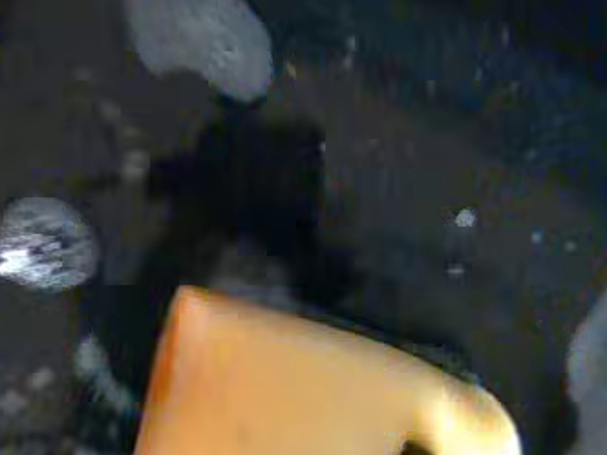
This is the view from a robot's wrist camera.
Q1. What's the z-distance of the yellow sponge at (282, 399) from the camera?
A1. 83 mm

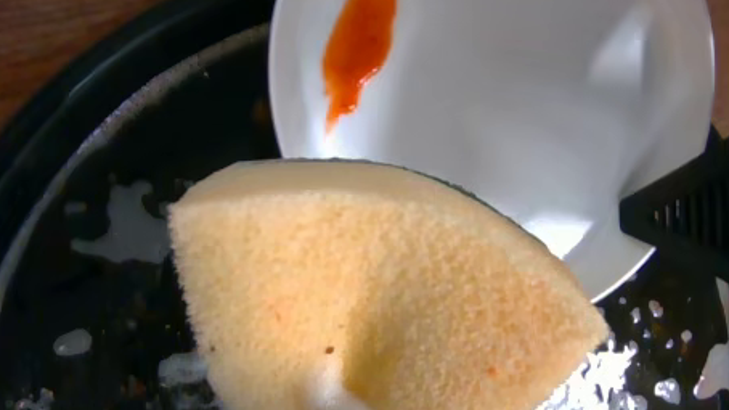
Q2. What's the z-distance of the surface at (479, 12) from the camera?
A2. 210 mm

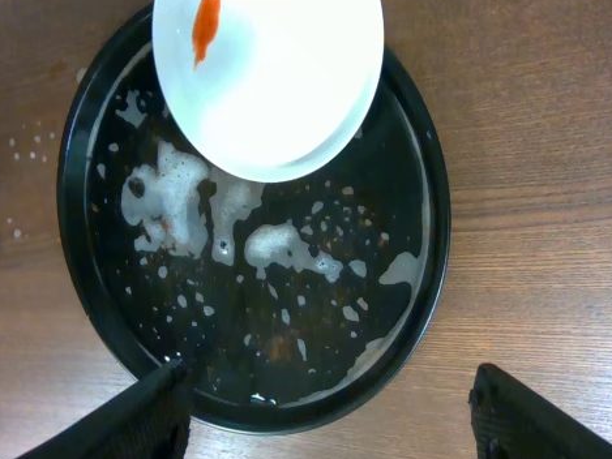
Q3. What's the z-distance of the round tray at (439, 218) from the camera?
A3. 277 mm

